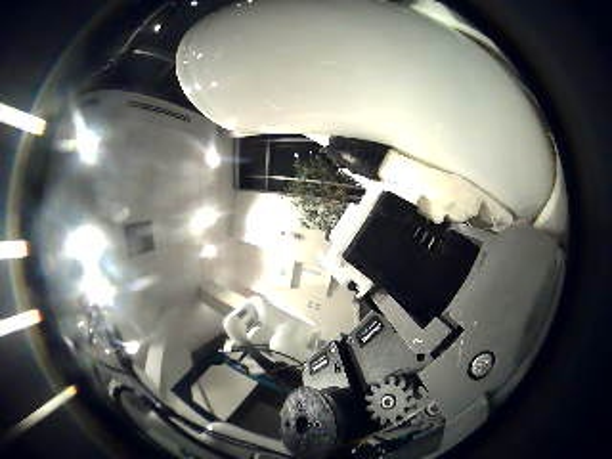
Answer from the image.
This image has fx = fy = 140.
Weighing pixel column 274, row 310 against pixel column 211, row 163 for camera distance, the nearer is pixel column 274, row 310.
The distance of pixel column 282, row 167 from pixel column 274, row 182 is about 43 cm.
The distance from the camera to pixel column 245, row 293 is 404 cm.
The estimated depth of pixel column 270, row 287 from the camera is 386 cm.
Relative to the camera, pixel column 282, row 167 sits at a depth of 349 cm.
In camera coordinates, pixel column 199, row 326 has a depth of 284 cm.
